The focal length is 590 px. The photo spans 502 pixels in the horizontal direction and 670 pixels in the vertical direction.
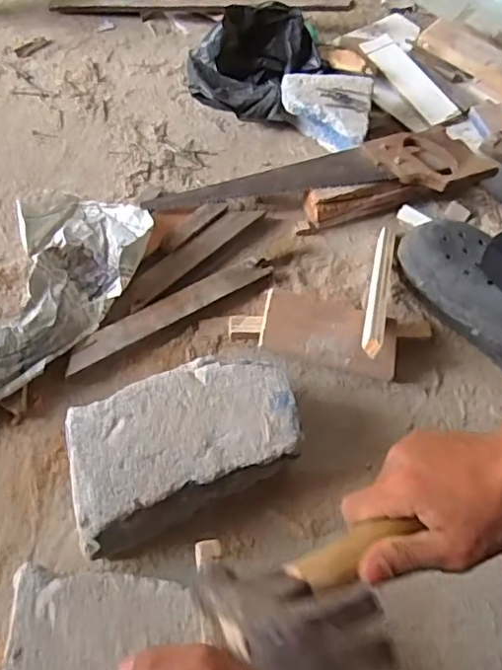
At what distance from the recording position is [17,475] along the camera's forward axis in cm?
55.8

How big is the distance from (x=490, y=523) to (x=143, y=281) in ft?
1.33

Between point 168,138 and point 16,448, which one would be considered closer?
point 16,448

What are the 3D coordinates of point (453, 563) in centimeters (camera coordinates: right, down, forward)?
(11.7, 12.9, 38.3)

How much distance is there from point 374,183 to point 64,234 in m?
0.38

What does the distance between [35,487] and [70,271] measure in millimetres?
223

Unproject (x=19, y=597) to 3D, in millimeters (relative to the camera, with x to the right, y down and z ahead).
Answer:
(-172, 186, 453)

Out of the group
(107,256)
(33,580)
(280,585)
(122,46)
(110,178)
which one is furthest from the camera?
(122,46)

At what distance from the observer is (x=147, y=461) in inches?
20.11

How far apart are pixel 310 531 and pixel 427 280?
0.969ft

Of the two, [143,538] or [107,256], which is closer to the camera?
[143,538]

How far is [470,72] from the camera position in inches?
35.12

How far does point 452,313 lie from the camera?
668 millimetres

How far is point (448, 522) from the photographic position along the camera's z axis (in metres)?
0.39

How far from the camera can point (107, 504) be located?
490 millimetres

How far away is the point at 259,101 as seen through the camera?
784 millimetres

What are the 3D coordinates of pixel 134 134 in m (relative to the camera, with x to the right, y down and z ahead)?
(-0.162, -0.282, 0.777)

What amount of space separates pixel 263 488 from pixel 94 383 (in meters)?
0.20

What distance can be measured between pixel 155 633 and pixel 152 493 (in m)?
0.10

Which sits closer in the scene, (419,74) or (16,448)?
(16,448)

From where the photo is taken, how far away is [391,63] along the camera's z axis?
891 mm

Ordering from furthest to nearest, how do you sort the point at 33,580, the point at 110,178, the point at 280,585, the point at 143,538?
the point at 110,178 > the point at 143,538 > the point at 33,580 > the point at 280,585

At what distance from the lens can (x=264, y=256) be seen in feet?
2.28
